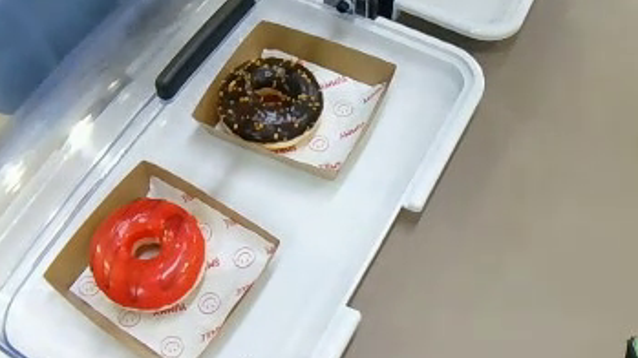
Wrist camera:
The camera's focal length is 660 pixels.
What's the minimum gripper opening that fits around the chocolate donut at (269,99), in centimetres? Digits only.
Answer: 9.0
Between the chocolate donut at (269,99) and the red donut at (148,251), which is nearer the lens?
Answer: red donut
